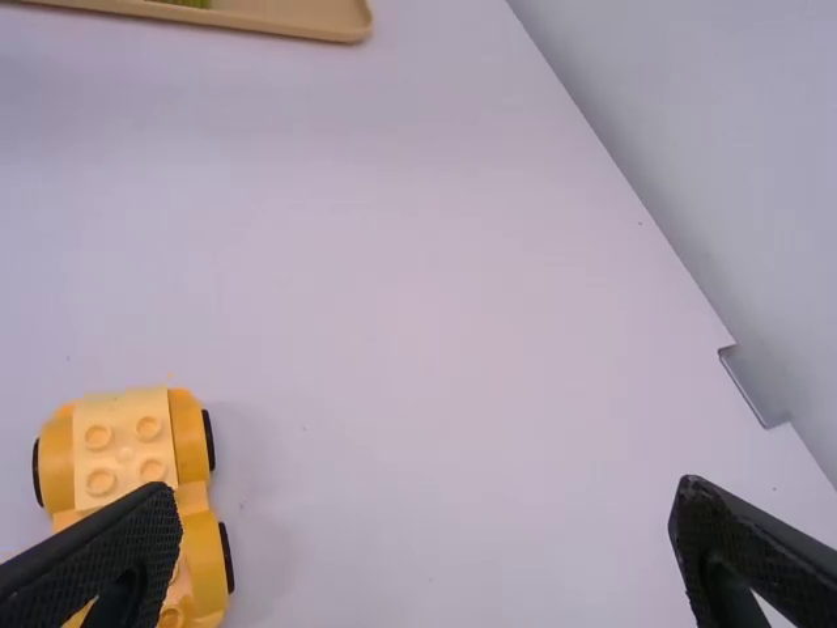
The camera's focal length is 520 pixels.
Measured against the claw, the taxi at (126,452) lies left.
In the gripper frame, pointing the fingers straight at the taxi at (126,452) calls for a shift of 106 mm left and 49 mm down.
